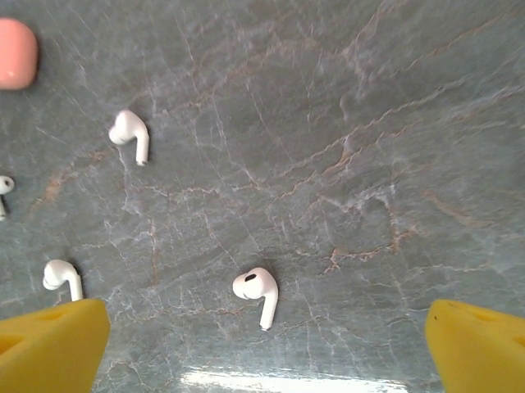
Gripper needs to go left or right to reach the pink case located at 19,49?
left

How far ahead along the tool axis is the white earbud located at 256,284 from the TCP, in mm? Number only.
55

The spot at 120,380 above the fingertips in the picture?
no

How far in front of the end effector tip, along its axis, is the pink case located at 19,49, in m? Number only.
0.157

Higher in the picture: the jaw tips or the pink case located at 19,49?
the pink case located at 19,49

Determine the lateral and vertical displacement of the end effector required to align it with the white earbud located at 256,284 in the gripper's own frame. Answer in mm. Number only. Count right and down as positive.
(-5, 37)

